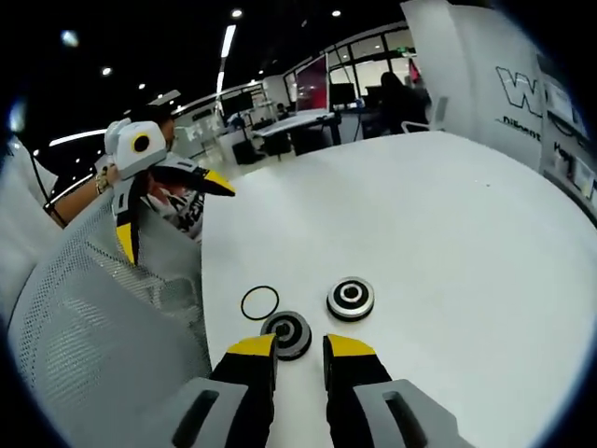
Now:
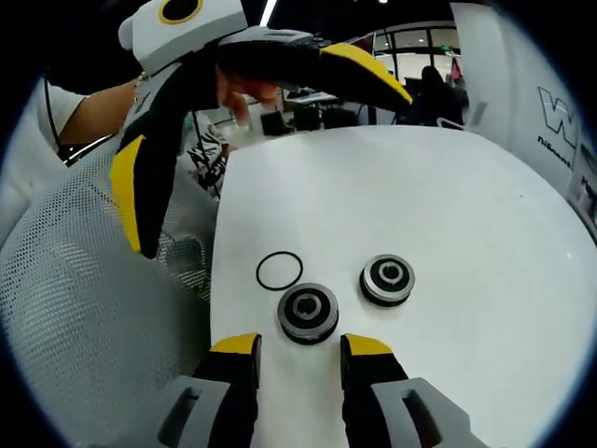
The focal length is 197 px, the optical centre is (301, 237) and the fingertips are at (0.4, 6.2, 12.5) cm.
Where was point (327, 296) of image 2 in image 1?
[299, 320]
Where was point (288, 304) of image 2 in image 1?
[268, 330]
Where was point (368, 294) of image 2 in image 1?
[335, 313]
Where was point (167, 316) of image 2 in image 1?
[170, 351]
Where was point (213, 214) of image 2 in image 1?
[197, 253]
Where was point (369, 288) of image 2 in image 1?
[334, 309]
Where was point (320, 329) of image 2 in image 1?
[295, 348]
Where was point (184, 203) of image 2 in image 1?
[168, 246]
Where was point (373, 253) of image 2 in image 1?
[336, 278]
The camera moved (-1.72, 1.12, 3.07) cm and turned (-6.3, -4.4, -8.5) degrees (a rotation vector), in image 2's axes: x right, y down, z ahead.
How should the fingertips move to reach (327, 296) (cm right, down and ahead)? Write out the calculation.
Same point in image 1: (299, 320)
Lens distortion: too large to triangulate
Depth by eye: about 13.2 cm
Right of the camera: about 1.9 cm
Down from the camera: about 4.1 cm
From the fingertips = (right, down, depth) - fingertips = (1.9, 4.1, 13.2) - (0.4, 6.2, 12.5) = (1.5, -2.1, 0.7) cm
If I closed now, would that point be between the fingertips? no
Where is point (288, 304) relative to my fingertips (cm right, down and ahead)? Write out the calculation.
Same point in image 1: (268, 330)
Lens distortion: too large to triangulate
Depth by eye: about 13.2 cm
Right of the camera: about -0.9 cm
Down from the camera: about 4.7 cm
From the fingertips = (right, down, depth) - fingertips = (-0.9, 4.7, 13.2) - (0.4, 6.2, 12.5) = (-1.3, -1.5, 0.7) cm
If I closed now, would that point be between the fingertips? maybe
